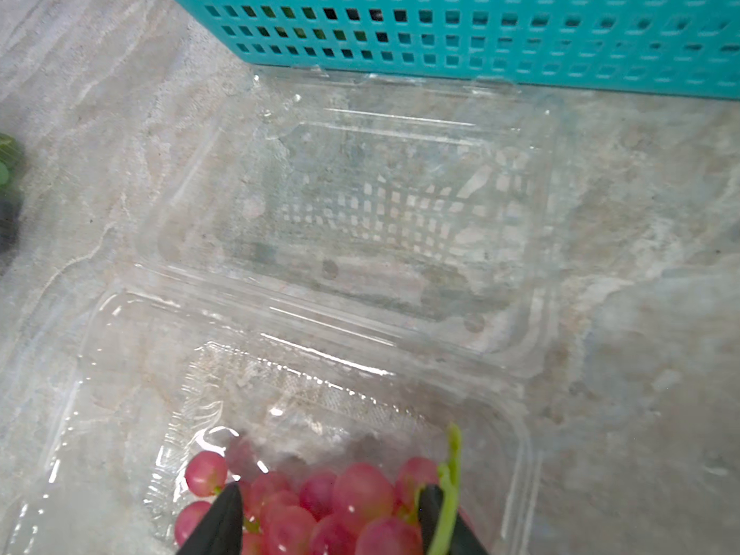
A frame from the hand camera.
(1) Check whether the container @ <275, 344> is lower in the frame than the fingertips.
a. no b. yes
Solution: a
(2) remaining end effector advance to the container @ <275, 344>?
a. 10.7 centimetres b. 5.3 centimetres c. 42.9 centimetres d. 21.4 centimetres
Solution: a
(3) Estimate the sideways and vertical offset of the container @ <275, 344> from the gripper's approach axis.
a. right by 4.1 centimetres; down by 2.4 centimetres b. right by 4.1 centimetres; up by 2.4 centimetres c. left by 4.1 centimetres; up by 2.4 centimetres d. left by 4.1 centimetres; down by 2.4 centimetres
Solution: d
